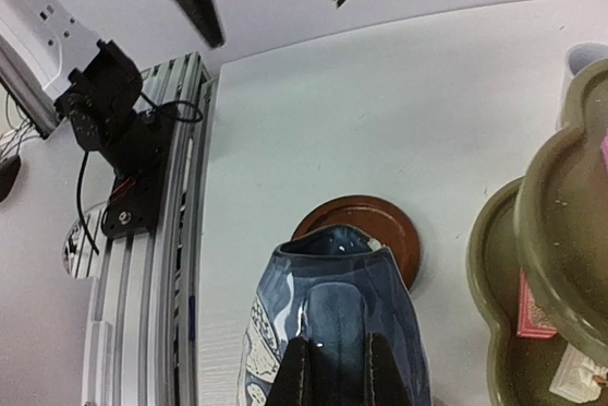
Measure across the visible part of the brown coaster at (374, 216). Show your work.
Real size ≈ 9.9 cm
Edge pixels: (316, 209), (420, 254)
Apparent size = √((420 − 316)² + (254 − 209)²) = 113 px
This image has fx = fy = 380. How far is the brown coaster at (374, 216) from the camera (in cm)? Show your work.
Distance from the camera = focal length × real size / apparent size = 380 × 9.9 / 113 = 33.3 cm
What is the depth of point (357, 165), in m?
0.367
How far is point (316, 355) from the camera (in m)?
0.089
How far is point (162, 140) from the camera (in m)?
0.420
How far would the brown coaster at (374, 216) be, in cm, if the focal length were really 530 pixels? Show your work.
Distance from the camera = focal length × real size / apparent size = 530 × 9.9 / 113 = 46.4 cm
